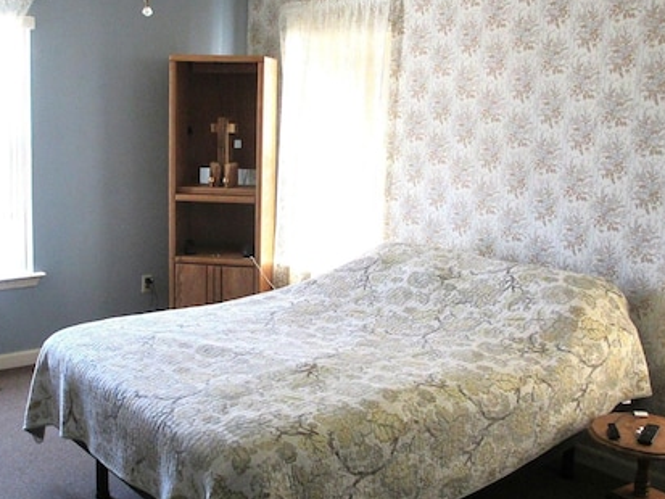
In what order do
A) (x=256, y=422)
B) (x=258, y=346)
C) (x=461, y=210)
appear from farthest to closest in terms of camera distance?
(x=461, y=210) > (x=258, y=346) > (x=256, y=422)

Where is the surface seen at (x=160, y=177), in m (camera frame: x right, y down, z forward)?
(-1.12, -0.47, 4.96)

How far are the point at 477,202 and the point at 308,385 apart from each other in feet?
5.56

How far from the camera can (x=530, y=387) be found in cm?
282

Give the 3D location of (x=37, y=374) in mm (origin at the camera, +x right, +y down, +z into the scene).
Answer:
(-1189, 503, 3070)

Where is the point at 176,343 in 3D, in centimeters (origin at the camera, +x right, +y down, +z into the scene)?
(-61, 36, 297)

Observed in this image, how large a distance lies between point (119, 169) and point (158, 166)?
0.27 meters

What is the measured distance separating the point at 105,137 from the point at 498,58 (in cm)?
241

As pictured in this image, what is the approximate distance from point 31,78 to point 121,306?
1534 millimetres

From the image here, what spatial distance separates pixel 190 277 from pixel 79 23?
1.65 m

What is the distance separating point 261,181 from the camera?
182 inches

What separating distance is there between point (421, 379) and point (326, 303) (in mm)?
1057

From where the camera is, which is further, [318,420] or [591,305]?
[591,305]

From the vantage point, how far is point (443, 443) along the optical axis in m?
2.52

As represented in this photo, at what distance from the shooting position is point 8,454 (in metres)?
3.39

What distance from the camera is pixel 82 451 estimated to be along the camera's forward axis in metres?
3.46

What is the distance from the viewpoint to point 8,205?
4.40 meters

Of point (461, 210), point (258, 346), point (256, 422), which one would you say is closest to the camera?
point (256, 422)

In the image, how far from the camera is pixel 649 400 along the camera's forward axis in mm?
3402

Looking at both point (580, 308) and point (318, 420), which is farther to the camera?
point (580, 308)

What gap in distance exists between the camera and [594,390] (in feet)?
9.94

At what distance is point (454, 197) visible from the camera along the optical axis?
399cm
